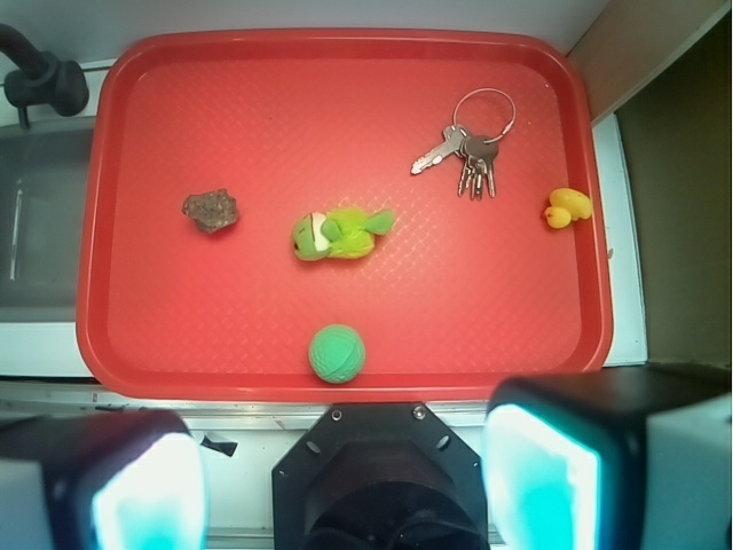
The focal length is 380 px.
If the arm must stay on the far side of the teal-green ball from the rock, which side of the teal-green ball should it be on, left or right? right
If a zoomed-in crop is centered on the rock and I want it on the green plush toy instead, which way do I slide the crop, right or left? right
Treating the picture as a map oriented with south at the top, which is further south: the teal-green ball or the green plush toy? the green plush toy
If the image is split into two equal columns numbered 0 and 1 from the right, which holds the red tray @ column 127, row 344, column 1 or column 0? column 1
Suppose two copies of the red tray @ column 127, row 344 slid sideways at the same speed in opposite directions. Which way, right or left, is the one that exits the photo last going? right
